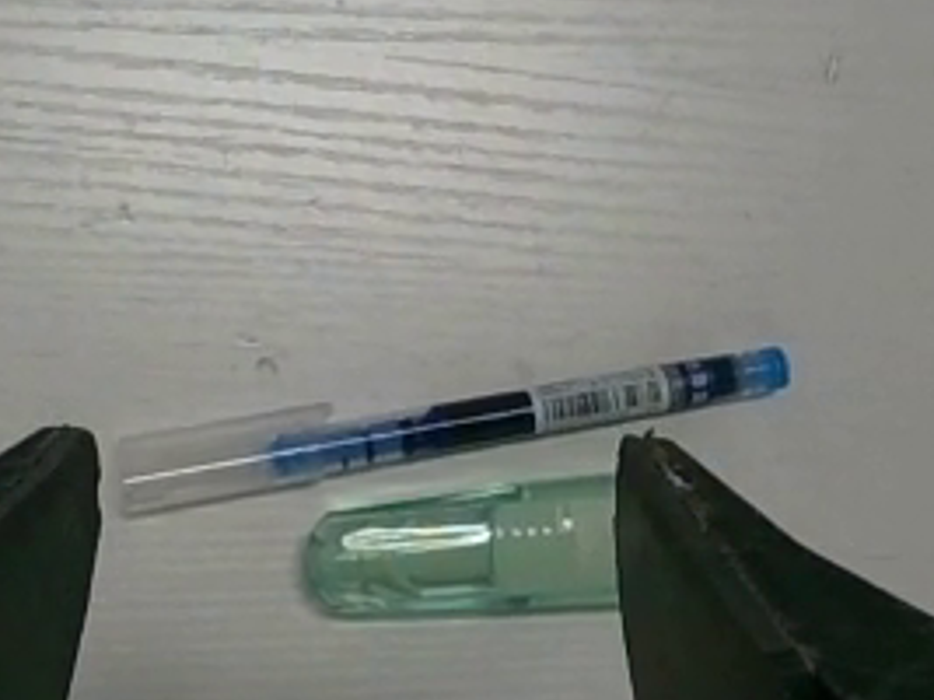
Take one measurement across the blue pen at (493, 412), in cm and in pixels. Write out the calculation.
Physical span ≈ 14.1 cm
Opposite edges: (124, 478), (786, 360)
Span in the image = √((786 − 124)² + (478 − 360)²) = 672 px
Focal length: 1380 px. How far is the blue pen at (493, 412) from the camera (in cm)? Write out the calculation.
Depth = focal length × physical span ÷ span in the image = 1380 × 14.1 ÷ 672 = 29.0 cm
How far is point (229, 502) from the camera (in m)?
0.28
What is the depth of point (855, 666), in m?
0.08
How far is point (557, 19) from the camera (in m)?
0.30
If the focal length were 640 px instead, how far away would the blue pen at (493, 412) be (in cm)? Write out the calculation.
Depth = focal length × physical span ÷ span in the image = 640 × 14.1 ÷ 672 = 13.4 cm
